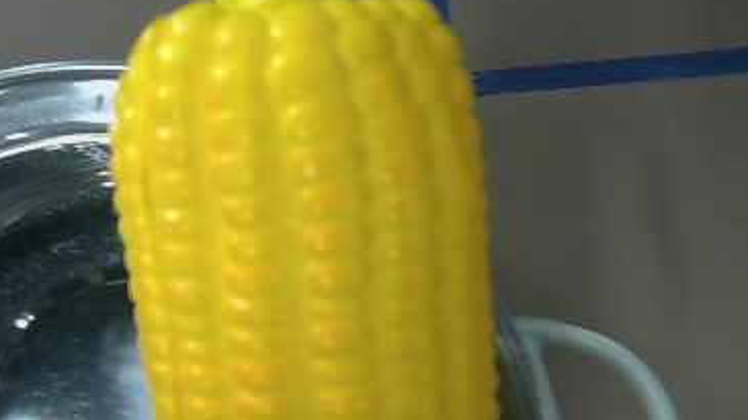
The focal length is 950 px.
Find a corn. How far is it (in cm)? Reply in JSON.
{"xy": [298, 146], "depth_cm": 11.7}
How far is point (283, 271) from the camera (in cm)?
11.9
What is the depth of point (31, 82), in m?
0.256
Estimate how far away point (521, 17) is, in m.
0.378
